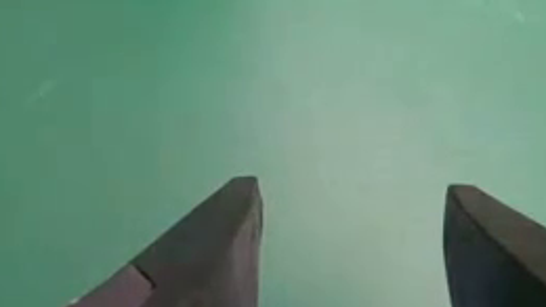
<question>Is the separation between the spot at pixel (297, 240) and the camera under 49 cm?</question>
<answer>Yes</answer>
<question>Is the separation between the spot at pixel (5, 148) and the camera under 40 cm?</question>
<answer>Yes</answer>
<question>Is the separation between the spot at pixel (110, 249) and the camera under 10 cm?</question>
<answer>No</answer>
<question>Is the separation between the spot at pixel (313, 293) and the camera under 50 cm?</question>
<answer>Yes</answer>
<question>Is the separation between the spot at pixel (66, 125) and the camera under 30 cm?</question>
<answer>Yes</answer>
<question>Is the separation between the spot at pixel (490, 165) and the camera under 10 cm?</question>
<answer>No</answer>
